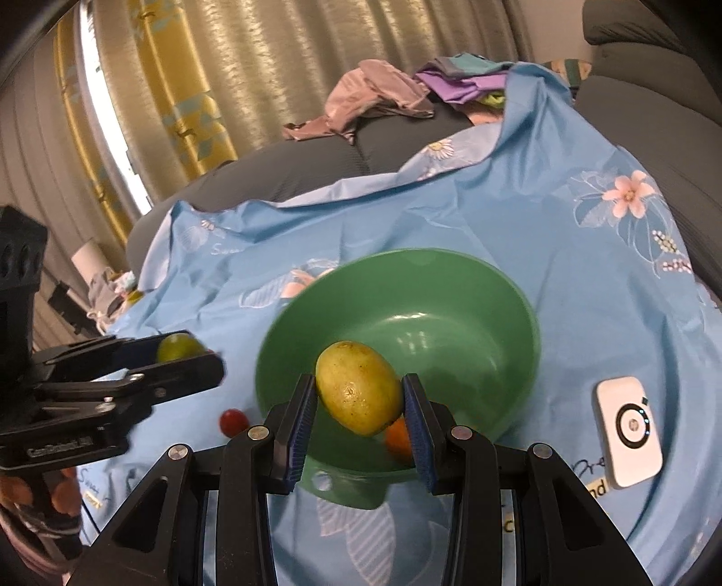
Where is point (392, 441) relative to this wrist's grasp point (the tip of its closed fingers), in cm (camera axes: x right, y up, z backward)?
(2.2, -5.5, -4.6)

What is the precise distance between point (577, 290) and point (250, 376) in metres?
0.41

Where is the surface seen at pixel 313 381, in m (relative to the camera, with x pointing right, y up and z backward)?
(-0.019, -0.030, -0.113)

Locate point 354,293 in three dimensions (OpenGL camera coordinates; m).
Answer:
(-0.006, 0.016, -0.277)

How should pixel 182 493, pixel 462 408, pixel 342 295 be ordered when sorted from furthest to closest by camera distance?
pixel 342 295 → pixel 462 408 → pixel 182 493

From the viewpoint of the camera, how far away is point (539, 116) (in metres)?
0.39

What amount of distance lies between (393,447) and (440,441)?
0.372 feet

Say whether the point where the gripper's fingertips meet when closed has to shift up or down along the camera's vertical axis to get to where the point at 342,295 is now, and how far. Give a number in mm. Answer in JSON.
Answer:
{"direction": "up", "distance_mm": 51}

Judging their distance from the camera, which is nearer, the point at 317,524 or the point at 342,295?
the point at 317,524

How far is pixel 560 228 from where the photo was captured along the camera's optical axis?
35.5 cm

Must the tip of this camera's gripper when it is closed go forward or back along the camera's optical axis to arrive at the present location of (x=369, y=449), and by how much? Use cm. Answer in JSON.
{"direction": "forward", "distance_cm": 5.8}

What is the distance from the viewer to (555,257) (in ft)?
1.02

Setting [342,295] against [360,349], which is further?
[342,295]

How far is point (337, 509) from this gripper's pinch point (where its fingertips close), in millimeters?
121

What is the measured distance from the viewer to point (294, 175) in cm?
57.8

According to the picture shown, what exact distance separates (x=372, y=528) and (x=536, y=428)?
14.5 cm

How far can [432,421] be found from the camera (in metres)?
0.09

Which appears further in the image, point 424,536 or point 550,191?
point 550,191

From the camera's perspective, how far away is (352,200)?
577mm

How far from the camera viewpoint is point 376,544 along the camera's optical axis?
140mm

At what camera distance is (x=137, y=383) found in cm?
8.5

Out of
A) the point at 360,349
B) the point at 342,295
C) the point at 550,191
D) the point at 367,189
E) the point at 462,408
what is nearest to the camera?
the point at 360,349

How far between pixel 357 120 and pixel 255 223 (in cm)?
34.5

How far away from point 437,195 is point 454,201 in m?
0.03

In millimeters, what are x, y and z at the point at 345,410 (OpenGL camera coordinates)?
(-5, -39, -101)

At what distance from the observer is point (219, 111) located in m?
0.78

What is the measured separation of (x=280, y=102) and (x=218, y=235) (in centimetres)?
62.3
